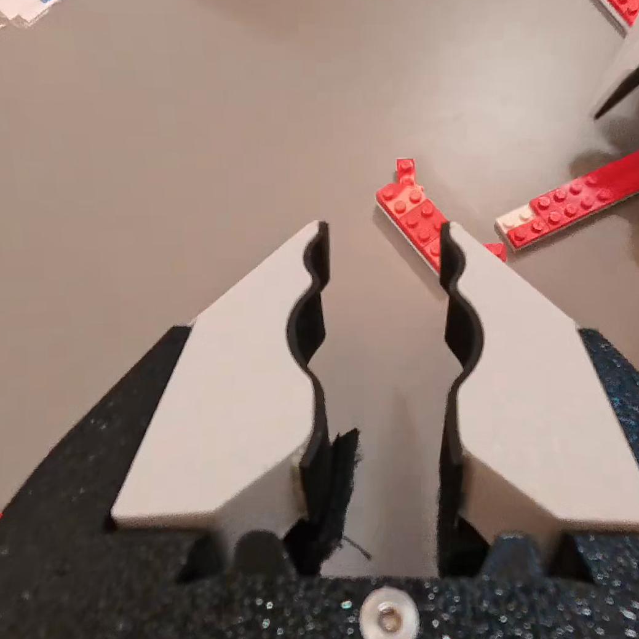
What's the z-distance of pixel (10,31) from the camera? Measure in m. 0.271 metres
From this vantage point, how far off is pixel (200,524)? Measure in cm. 6.7 centimetres
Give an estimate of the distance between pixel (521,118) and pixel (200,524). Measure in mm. 218 millimetres
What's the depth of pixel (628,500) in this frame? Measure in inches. 2.4 inches
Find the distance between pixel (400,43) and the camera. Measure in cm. 23.5 centimetres
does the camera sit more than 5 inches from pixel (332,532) yes
